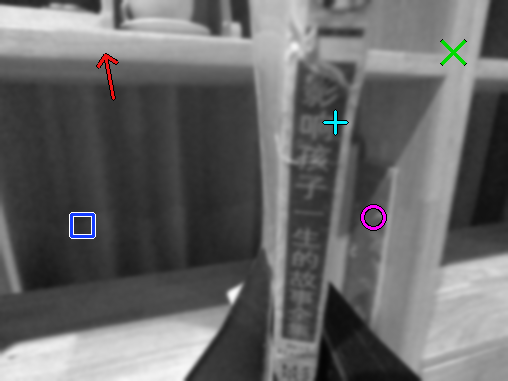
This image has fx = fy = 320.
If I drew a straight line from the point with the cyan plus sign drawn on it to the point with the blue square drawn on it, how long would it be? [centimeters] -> 60.5
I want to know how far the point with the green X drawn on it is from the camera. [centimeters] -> 25.8
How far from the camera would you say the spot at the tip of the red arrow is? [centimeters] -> 20.4
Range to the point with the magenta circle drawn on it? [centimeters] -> 33.6
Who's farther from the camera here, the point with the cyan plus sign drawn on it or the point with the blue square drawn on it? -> point with the blue square drawn on it
